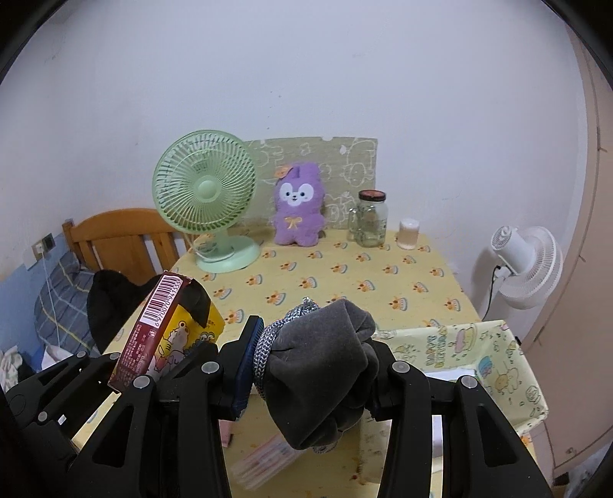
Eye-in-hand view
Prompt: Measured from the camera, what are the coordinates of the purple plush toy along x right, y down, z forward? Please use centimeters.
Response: (-1.4, -10.8, 59.8)

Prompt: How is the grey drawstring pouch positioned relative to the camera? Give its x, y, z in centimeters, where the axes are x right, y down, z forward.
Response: (0.5, 3.6, 7.2)

